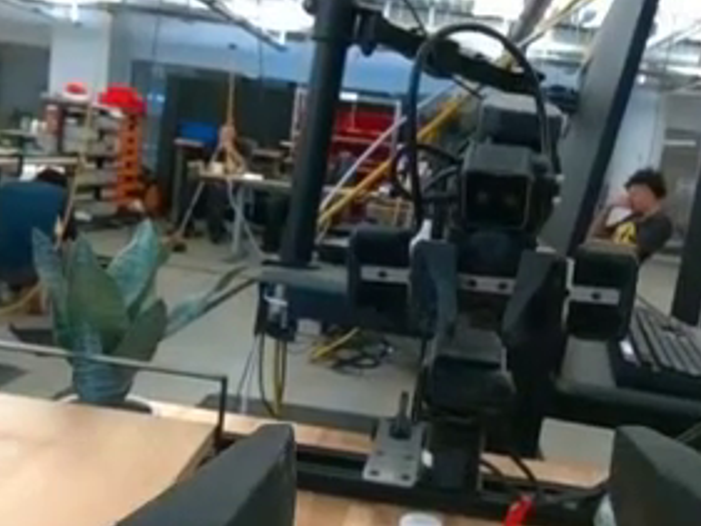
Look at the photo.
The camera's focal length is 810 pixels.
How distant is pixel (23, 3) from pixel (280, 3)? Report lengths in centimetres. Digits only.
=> 148.2
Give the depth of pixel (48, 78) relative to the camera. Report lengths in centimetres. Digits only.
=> 495.3
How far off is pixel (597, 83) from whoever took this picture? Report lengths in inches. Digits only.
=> 41.1
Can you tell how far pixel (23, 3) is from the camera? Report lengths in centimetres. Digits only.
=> 485.0
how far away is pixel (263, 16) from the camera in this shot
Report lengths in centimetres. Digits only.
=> 492.3
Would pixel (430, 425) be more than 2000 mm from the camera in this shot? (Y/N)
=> N
